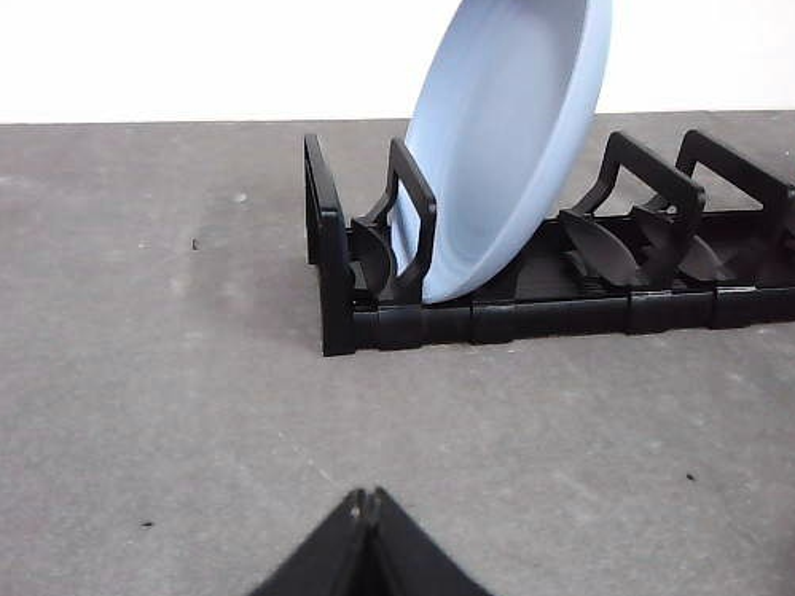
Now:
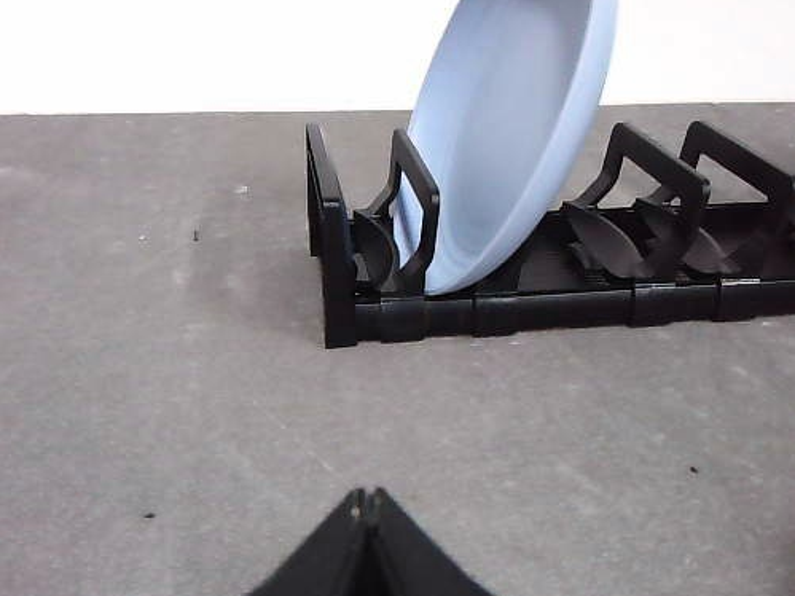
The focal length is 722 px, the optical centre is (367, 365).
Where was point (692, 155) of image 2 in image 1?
[687, 163]
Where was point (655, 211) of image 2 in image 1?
[651, 219]
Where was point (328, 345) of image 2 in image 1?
[327, 352]
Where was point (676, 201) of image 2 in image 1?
[672, 209]
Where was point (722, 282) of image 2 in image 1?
[718, 290]
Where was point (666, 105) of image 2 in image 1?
[663, 114]
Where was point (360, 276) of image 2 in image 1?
[358, 284]
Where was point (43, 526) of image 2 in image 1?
[42, 535]
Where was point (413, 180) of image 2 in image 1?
[410, 189]
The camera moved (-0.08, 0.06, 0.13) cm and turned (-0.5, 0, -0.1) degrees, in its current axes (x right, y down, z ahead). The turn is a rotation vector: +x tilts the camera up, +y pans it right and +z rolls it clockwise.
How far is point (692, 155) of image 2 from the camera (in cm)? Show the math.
Match in image 1: (687, 163)
Lens distortion: small
With the camera's turn undone = (687, 163) rotated by (0.5, 0, 0.1) degrees = (688, 157)
Parallax in x = 688 - 692 = -4 px, too small to triangulate
Depth ≈ 45.3 cm
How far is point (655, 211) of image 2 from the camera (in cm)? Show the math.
Match in image 1: (651, 219)
Lens distortion: small
With the camera's turn undone = (651, 219) rotated by (0.5, 0, 0.1) degrees = (652, 213)
Parallax in x = 652 - 655 = -3 px, too small to triangulate
Depth ≈ 45.6 cm
